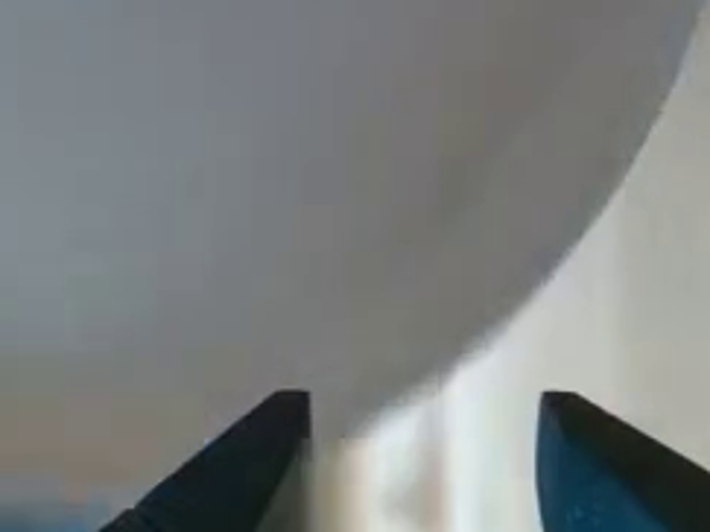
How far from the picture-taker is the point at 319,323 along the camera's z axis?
15.1 cm

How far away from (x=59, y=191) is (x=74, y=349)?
2.6 centimetres

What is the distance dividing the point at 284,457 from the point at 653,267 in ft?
0.901

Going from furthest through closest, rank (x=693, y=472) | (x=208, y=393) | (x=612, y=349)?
(x=612, y=349) > (x=208, y=393) > (x=693, y=472)

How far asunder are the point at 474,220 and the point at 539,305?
9.08 inches

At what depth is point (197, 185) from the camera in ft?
0.500

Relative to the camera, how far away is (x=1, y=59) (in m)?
0.152

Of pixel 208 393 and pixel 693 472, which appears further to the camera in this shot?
pixel 208 393

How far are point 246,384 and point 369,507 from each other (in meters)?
0.312

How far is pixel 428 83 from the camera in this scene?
0.151 metres

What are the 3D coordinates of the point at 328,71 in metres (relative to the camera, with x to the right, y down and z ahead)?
(-0.004, -0.031, 0.151)

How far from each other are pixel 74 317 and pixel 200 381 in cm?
2.3

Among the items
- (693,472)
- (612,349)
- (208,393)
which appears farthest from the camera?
(612,349)

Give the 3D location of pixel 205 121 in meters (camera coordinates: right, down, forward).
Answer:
(-0.024, -0.023, 0.152)

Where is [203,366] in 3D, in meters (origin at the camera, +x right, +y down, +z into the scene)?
(-0.024, 0.016, 0.152)

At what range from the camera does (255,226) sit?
153 mm

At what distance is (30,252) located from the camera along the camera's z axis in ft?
0.502

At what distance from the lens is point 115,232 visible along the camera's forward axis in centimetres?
15.3

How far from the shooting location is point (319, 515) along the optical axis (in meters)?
0.475

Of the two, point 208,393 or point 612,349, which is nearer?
point 208,393

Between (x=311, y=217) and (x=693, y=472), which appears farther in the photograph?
(x=311, y=217)

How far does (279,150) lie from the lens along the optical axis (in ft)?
0.499
